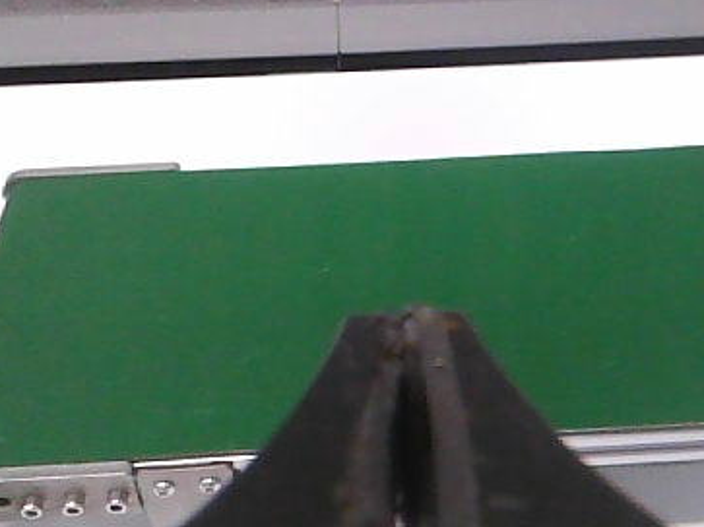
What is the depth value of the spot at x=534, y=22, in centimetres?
59.1 cm
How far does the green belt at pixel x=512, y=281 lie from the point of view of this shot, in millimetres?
391 mm
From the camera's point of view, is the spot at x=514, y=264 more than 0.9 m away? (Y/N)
N
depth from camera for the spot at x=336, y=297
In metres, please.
0.390 m
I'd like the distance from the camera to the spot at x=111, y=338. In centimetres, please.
38.2 cm
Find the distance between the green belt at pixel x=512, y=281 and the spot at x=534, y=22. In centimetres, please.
26.2 cm
